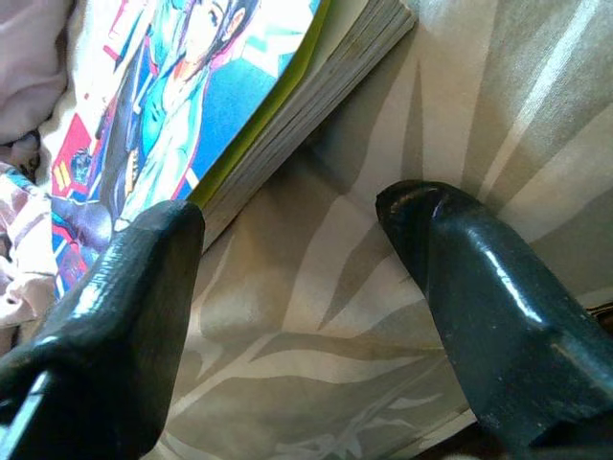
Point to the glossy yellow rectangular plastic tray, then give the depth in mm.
No glossy yellow rectangular plastic tray in this image.
Point to the book.
column 163, row 104
